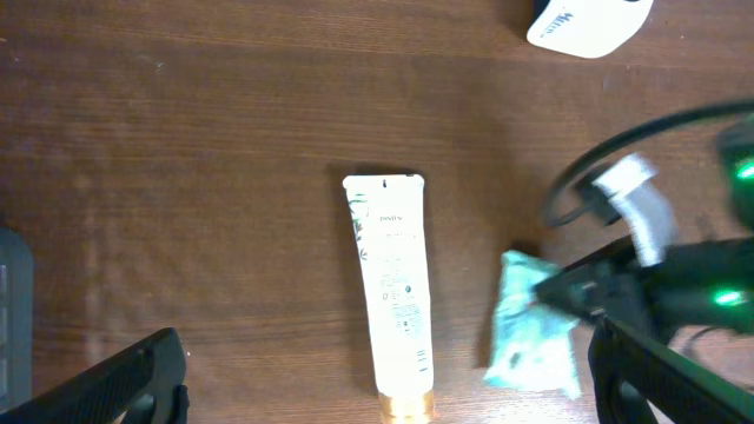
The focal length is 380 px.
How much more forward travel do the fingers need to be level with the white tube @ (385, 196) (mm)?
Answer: 242 mm forward.
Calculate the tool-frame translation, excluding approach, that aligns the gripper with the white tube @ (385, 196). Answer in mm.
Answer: The in-plane displacement from the gripper axis to the white tube @ (385, 196) amounts to 7 mm right and 65 mm down.
